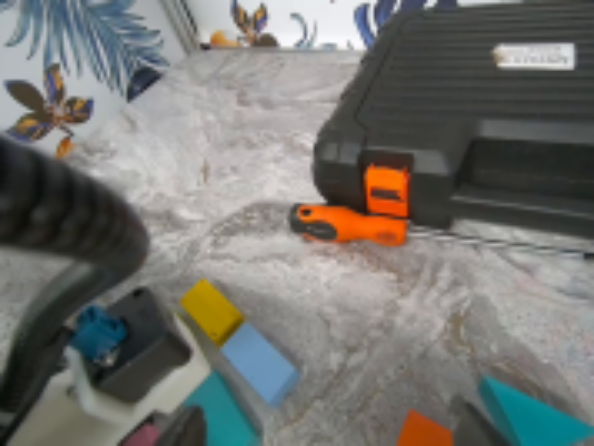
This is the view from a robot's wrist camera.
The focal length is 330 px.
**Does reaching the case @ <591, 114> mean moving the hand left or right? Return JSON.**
{"value": "right"}

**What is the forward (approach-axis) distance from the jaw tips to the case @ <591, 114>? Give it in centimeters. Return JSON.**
{"value_cm": 19.5}

